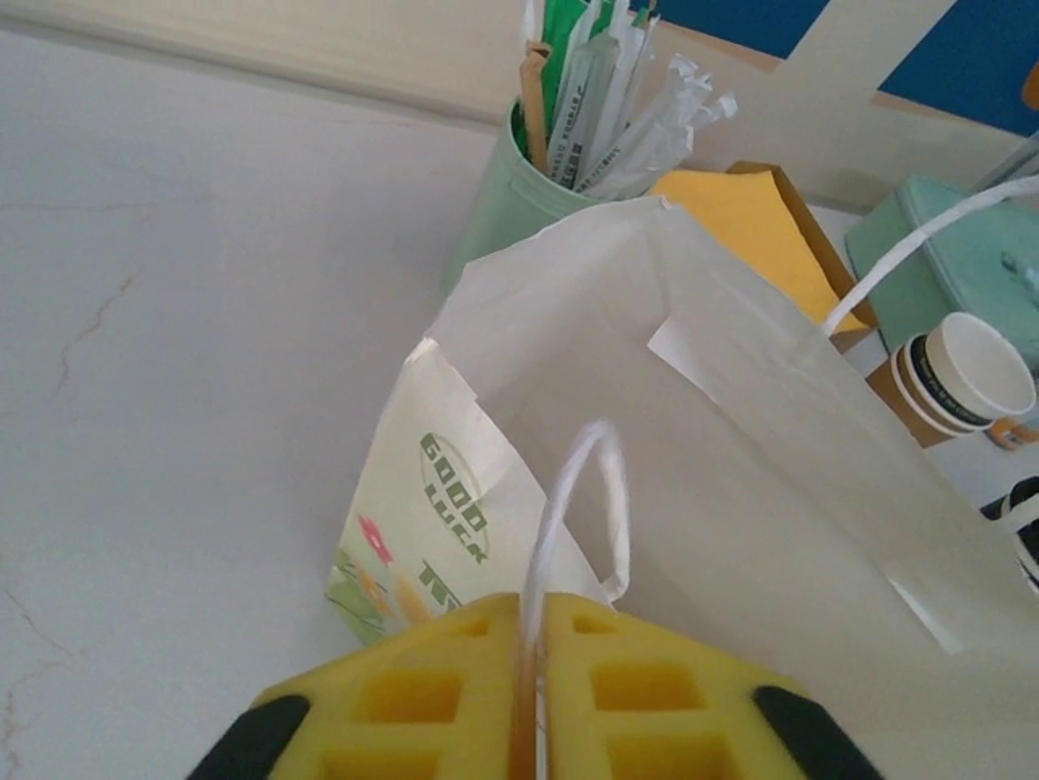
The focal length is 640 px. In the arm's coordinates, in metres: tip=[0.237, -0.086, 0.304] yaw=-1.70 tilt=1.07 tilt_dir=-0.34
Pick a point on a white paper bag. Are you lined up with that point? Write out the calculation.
White paper bag: at (731, 457)
Where the gripper would land, going straight down: (326, 756)
Offset right in the image ≈ 0.119 m
Offset up in the image ≈ 0.092 m
Image right, in the arm's axes = (cos(yaw), sin(yaw)) = (cos(-1.70), sin(-1.70)) = (-0.129, -0.992)
Image up, in the arm's axes = (-sin(yaw), cos(yaw)) = (0.992, -0.129)
Move = offset right × image right + offset up × image up = 0.119 × (-0.129, -0.992) + 0.092 × (0.992, -0.129) = (0.076, -0.130) m
New position = tip + move = (0.237, -0.086) + (0.076, -0.130) = (0.313, -0.216) m
Length of the move = √(0.076² + (-0.130)²) = 0.151 m
Lined up (within 0.02 m)? 0.151 ≥ 0.02, so no
